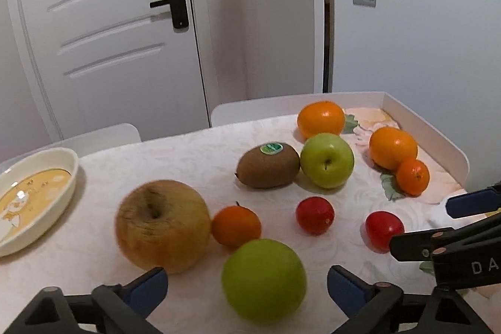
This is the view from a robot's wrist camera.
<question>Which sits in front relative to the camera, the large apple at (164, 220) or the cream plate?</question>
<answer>The large apple, I think.</answer>
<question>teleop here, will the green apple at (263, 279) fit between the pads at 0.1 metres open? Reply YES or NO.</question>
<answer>YES</answer>
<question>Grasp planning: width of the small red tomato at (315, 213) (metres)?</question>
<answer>0.031 metres, roughly.</answer>
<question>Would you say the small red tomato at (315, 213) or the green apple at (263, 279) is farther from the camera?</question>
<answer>The small red tomato is the farther one.</answer>
